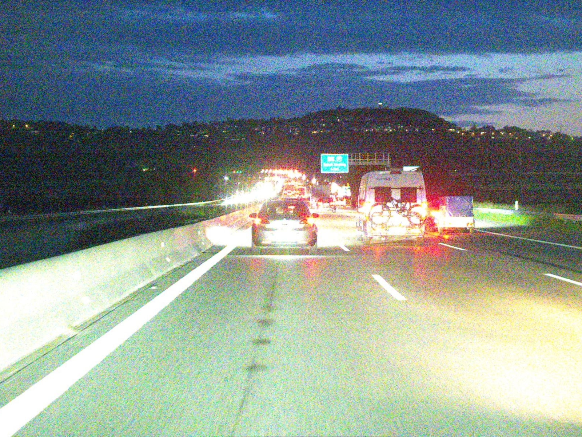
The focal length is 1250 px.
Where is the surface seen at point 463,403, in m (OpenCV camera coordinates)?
(1.29, 1.38, 9.32)

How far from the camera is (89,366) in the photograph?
11222 mm

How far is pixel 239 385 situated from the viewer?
33.6 feet

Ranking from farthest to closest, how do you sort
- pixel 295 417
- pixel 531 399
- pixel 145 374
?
pixel 145 374, pixel 531 399, pixel 295 417

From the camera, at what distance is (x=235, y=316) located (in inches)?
627

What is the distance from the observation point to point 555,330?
47.9 feet

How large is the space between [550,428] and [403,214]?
1219 inches

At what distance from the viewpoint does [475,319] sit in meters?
15.8

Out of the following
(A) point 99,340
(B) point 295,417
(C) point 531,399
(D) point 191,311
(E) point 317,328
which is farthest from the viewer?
(D) point 191,311

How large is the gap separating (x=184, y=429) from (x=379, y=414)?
5.02 feet

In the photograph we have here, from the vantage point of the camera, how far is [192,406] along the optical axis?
9.09 meters

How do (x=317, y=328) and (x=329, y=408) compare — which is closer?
(x=329, y=408)

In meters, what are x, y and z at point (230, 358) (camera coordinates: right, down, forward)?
(-0.57, 1.32, 11.82)

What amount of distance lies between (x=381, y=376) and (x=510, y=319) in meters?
5.44

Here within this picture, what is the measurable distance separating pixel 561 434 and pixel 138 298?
11.3 metres

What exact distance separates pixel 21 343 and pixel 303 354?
8.96 feet

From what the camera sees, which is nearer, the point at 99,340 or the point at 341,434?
the point at 341,434

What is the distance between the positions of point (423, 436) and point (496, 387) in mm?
2286

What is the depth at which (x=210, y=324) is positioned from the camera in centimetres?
1489

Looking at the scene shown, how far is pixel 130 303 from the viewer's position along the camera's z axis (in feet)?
58.2

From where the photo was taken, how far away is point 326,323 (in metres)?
15.2

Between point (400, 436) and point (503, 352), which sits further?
point (503, 352)

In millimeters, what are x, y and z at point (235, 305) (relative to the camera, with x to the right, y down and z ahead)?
(-770, 1215, 17476)
